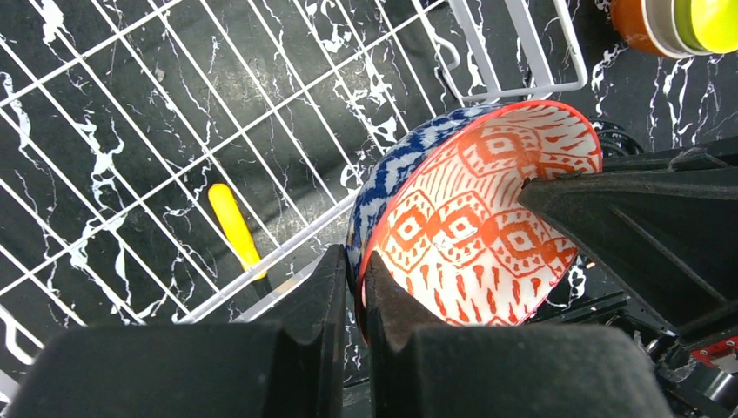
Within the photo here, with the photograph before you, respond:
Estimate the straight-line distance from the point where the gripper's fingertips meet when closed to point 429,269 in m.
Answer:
0.048

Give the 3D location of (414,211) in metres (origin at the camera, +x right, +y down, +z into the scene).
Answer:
(0.023, -0.001, 0.169)

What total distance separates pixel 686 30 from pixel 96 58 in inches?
18.11

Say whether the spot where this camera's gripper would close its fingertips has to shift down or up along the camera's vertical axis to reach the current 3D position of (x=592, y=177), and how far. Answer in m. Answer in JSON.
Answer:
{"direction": "up", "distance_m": 0.032}

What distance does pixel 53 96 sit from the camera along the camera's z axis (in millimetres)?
253

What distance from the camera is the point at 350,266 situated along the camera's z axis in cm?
12.5

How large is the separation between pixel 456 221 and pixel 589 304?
37.8 cm

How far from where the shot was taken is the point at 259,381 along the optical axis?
0.105 ft

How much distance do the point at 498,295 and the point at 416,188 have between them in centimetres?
7.1

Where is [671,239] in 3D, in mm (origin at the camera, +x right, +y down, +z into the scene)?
(115, 10, 138)

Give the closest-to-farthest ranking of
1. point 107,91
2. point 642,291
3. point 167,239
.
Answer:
point 642,291 < point 107,91 < point 167,239

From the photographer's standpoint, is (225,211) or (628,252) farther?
(225,211)

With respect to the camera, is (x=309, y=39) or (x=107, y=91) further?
(x=309, y=39)

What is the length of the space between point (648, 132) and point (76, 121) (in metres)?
0.562

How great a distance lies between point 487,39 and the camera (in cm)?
34.6

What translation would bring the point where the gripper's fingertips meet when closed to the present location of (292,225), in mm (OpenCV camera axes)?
(-57, -6, 174)

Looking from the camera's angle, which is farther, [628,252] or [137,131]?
[137,131]

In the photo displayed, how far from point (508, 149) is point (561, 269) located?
6.5 cm

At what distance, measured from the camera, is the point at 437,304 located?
7.08 inches

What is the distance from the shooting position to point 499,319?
0.182 m

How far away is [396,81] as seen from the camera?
326mm

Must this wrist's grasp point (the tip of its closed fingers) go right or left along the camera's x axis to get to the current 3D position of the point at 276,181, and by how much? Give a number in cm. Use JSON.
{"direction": "left", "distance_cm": 6.8}

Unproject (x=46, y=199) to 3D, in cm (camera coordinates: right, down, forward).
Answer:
(-22.4, -0.9, 26.3)

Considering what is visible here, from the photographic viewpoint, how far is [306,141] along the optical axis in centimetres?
31.3

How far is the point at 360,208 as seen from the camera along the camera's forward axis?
12.6 centimetres

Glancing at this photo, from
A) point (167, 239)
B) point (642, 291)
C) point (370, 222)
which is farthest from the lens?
point (167, 239)

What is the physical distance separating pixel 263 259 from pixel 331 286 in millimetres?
222
